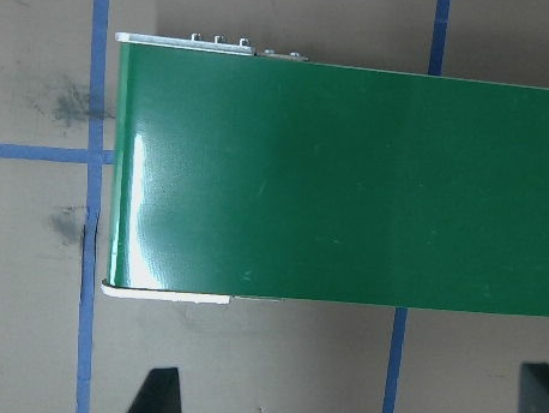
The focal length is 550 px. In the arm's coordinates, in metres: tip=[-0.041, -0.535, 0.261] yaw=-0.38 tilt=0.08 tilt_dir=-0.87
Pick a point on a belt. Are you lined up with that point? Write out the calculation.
Belt: at (394, 190)
Where the gripper would land: (299, 225)
Error right in the image ~ 0.061 m
Error up in the image ~ 0.022 m
Image right, in the arm's axes = (cos(yaw), sin(yaw)) = (cos(-0.38), sin(-0.38)) = (0.929, -0.371)
Image up, in the arm's axes = (-sin(yaw), cos(yaw)) = (0.371, 0.929)
Move = error right * image right + error up * image up = 0.061 * (0.929, -0.371) + 0.022 * (0.371, 0.929) = (0.065, -0.002) m
Target = tip + move = (-0.041, -0.535) + (0.065, -0.002) = (0.024, -0.537) m
Distance to move = sqrt(0.065**2 + (-0.002)**2) = 0.065 m
Lined up (within 0.02 m)? 0.065 >= 0.02, so no
